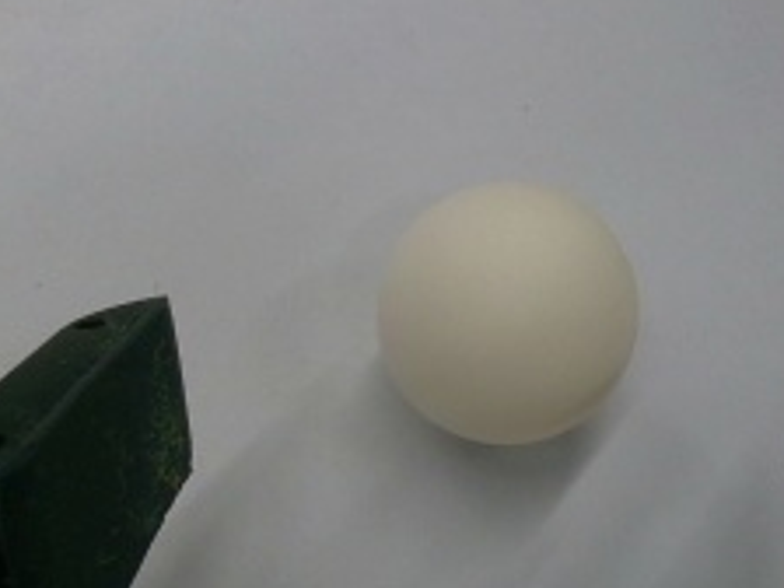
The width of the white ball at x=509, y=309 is 3.7 cm.
